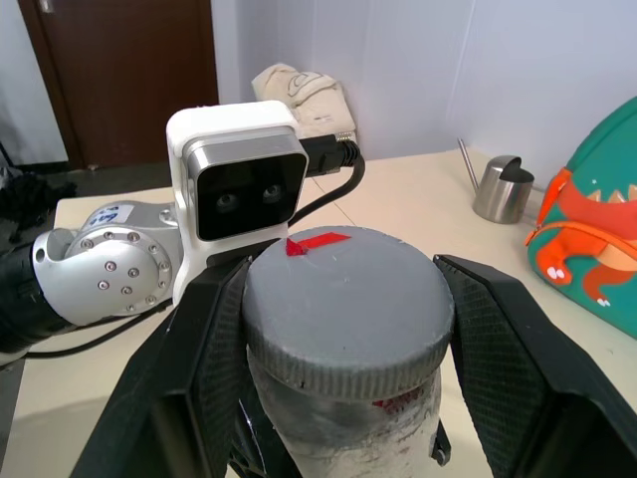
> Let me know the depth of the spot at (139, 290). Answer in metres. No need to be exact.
0.21 meters
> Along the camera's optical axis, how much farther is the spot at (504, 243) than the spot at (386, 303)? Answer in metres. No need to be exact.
0.45 meters
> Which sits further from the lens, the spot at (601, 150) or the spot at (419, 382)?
The spot at (601, 150)
